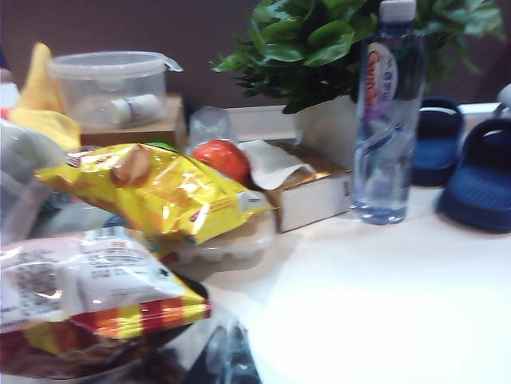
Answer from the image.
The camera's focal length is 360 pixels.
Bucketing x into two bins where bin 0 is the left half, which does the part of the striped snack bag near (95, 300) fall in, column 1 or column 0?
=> column 0
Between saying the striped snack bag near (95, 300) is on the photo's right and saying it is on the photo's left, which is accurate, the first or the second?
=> the second
